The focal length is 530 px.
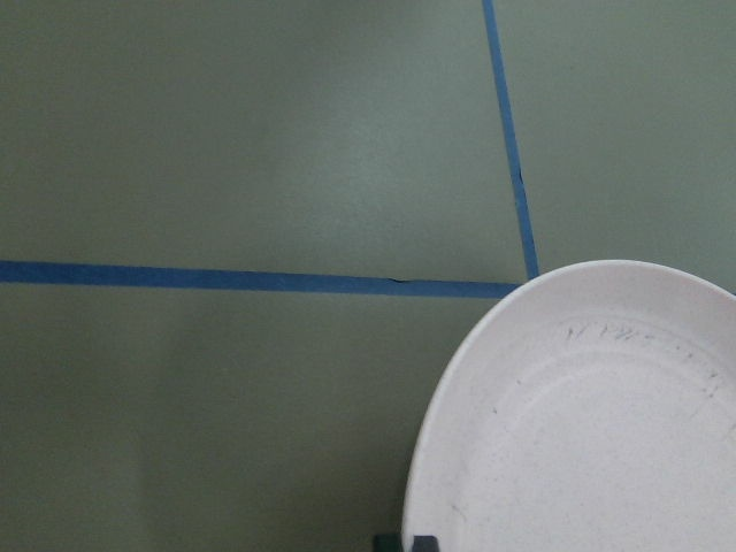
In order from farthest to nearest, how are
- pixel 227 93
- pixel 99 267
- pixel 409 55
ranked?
pixel 409 55 → pixel 227 93 → pixel 99 267

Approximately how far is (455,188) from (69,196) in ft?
0.734

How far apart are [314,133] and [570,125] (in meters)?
0.207

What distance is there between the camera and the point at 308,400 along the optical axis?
273mm

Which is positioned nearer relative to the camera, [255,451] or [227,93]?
[255,451]

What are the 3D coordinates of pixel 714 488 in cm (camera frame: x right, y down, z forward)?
(15.3, 9.2, 23.4)

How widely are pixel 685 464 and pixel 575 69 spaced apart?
31.5cm

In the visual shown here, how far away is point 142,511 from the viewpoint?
0.755 feet

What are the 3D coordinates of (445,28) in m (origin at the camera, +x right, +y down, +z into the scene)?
(0.056, -0.182, 0.387)

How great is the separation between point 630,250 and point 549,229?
0.240 feet

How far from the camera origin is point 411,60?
36.6cm

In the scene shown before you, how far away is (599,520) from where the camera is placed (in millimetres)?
219

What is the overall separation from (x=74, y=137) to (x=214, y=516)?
0.647ft

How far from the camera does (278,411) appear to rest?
0.266 meters

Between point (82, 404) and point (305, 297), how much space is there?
0.116 m

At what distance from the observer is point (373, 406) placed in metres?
0.286

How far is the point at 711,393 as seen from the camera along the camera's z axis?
24.5cm

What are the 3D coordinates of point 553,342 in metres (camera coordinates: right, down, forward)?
(0.078, 0.027, 0.226)

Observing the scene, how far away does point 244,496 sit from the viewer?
248 mm

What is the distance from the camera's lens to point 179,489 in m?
0.238

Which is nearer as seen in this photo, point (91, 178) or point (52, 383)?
point (52, 383)

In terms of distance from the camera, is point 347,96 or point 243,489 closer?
point 243,489

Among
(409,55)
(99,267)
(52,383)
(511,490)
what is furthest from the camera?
(409,55)
